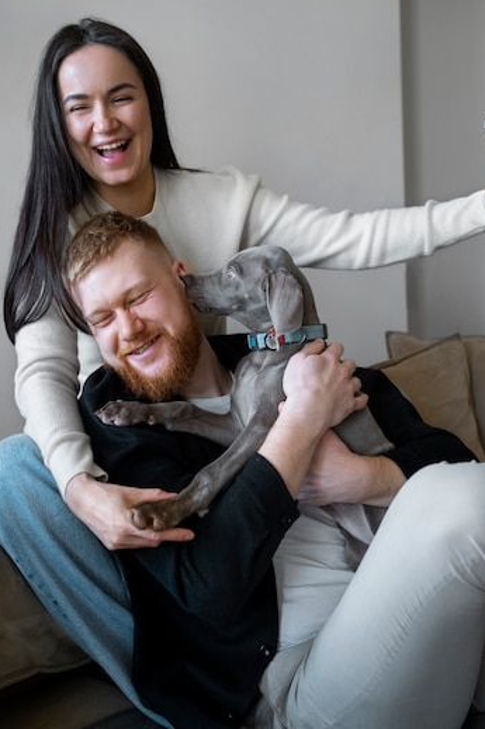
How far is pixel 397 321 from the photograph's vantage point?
3.27m

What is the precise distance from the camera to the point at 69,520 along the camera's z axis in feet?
5.50

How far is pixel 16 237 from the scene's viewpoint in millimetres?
1952

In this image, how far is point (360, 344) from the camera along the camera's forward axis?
3.21m

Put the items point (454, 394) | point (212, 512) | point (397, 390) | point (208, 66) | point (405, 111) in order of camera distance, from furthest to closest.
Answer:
point (405, 111), point (208, 66), point (454, 394), point (397, 390), point (212, 512)

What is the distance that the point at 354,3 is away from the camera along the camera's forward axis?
301 cm

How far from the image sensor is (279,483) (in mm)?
1516

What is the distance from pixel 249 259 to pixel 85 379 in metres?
0.44

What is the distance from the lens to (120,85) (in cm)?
193

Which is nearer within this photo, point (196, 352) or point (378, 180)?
point (196, 352)

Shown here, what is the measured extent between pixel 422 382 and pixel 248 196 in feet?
1.95

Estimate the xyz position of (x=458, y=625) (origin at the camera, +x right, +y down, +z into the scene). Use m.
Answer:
(0.28, 0.34, 1.30)

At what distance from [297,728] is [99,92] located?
3.91 ft

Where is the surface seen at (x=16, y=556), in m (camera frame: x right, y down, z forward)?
(-0.39, 0.33, 1.72)

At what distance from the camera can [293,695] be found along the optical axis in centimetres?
150

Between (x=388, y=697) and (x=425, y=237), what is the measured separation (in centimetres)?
101

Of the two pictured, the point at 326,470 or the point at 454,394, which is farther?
the point at 454,394

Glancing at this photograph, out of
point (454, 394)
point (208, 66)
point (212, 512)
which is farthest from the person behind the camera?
point (208, 66)

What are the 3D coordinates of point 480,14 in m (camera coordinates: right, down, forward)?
(0.83, -1.22, 3.50)

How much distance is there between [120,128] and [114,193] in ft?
0.52

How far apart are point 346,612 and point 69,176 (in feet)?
3.38

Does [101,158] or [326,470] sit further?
[101,158]

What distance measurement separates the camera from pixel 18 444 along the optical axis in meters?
1.78
